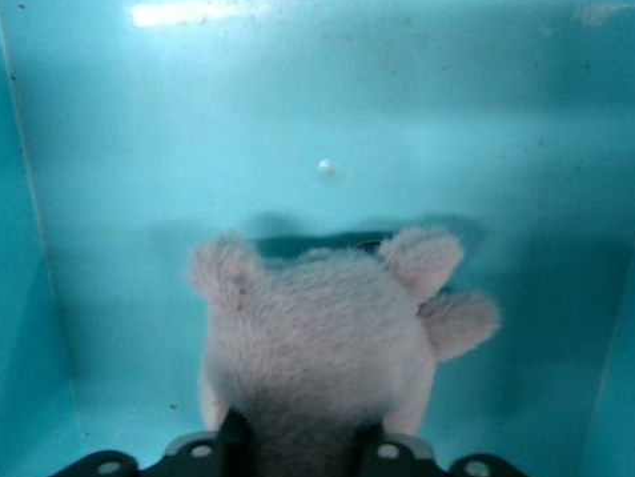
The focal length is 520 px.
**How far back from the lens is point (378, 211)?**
about 18.1 cm

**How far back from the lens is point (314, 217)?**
about 18.3 cm

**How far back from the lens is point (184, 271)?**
about 19.5 cm

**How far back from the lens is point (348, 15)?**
about 15.8 cm

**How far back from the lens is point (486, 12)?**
about 15.5 cm

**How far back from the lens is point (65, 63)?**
about 16.9 cm

